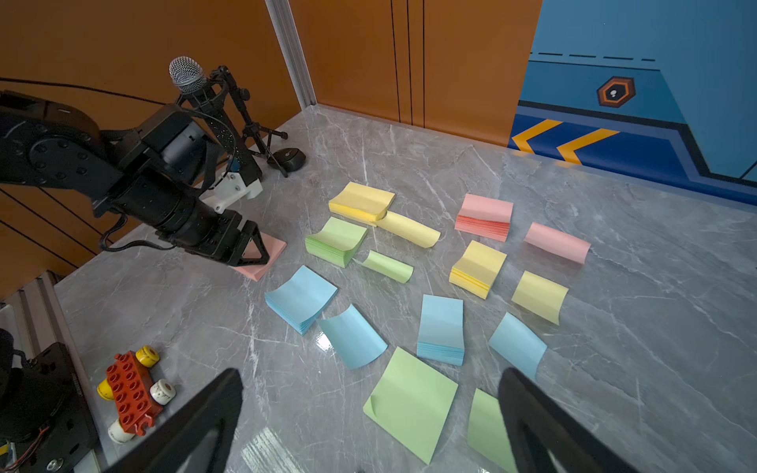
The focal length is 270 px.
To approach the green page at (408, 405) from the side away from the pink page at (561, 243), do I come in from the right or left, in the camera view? left
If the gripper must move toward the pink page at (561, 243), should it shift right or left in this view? right
